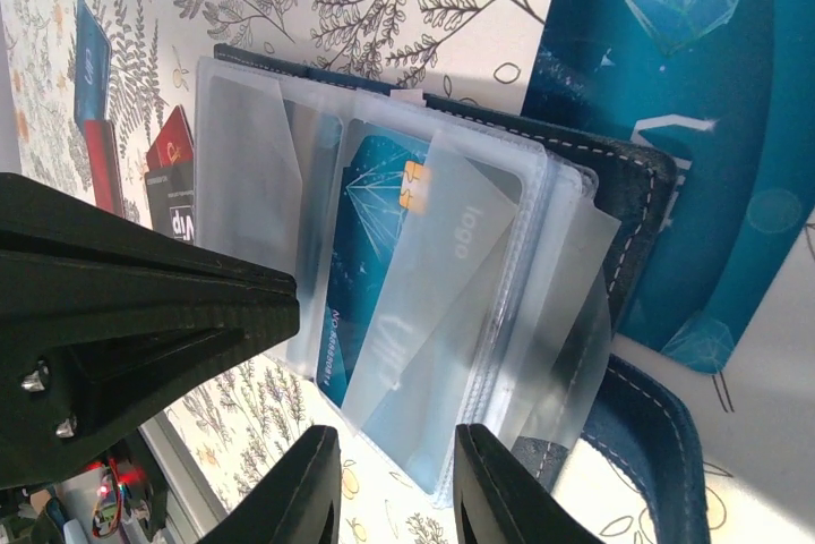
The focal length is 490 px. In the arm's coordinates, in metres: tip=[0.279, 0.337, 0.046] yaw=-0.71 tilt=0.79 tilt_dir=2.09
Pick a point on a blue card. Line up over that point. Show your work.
Blue card: pixel (389, 152)
Going straight down, the gripper lands at: (471, 410)
Offset right in the picture ≈ -0.025 m
Offset up in the picture ≈ 0.058 m
Picture right, in the arm's axes = (cos(yaw), sin(yaw)) = (cos(-0.71), sin(-0.71)) = (0.758, -0.652)
Picture up, in the arm's axes = (-sin(yaw), cos(yaw)) = (0.652, 0.758)
Move = offset right × picture right + offset up × picture up = -0.025 × (0.758, -0.652) + 0.058 × (0.652, 0.758) = (0.019, 0.060) m
New position = tip + move = (0.279, 0.337) + (0.019, 0.060) = (0.298, 0.397) m
Length of the move = √(0.019² + 0.060²) = 0.063 m
Lined up already (within 0.02 m)? 0.063 ≥ 0.02, so no
